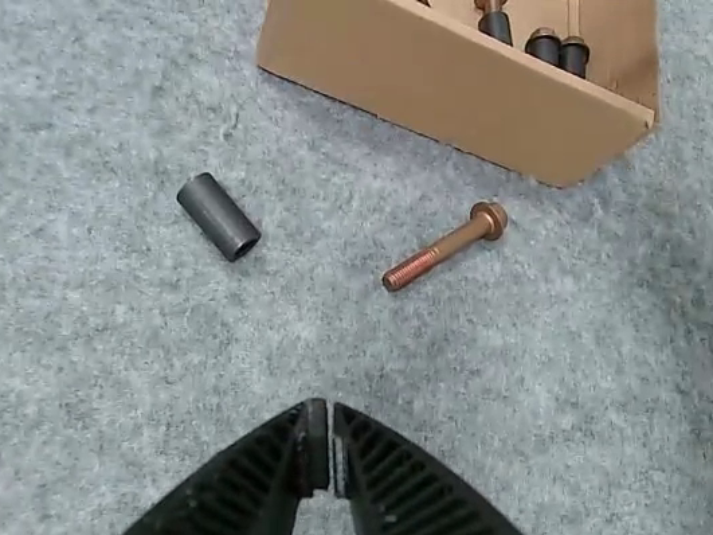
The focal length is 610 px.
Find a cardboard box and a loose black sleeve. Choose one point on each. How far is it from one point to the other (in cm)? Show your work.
Cardboard box: at (450, 96), depth ≈ 27.6 cm
Loose black sleeve: at (219, 215), depth ≈ 24.4 cm
Gap across the image ≈ 11.4 cm
Depth gap = 27.6 - 24.4 = 3.2 cm
Straight-line distance = √(gap across the image² + depth gap²) = √(11.4² + 3.2²) = 11.8 cm
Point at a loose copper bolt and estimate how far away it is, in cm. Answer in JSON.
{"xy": [446, 249], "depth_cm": 27.5}
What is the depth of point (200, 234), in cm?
25.1
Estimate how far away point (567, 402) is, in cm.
28.1
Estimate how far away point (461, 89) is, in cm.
27.2
